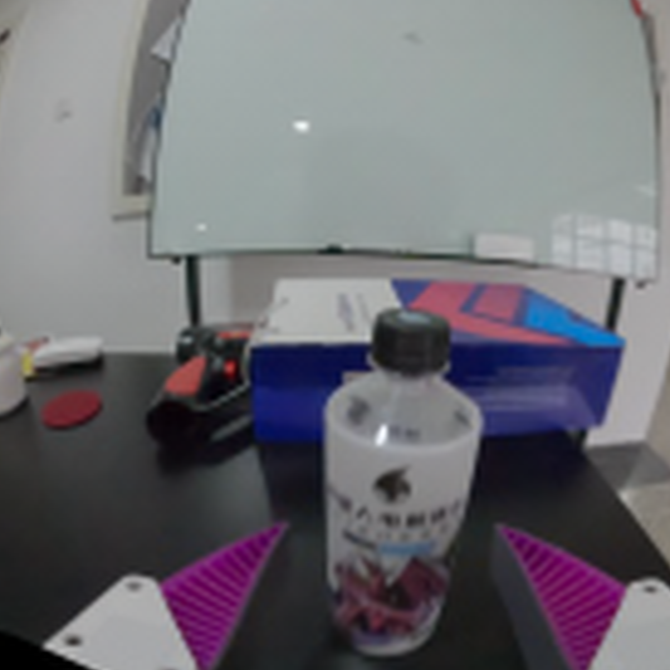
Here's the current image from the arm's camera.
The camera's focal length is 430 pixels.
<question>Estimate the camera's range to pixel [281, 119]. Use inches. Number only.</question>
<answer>32.1</answer>
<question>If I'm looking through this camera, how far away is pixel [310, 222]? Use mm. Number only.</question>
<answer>856</answer>
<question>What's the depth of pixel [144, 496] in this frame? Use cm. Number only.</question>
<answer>32.8</answer>
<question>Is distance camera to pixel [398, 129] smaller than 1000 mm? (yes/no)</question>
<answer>yes</answer>
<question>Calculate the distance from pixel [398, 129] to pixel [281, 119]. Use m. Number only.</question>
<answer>0.245</answer>
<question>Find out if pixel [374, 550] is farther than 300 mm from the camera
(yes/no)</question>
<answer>no</answer>
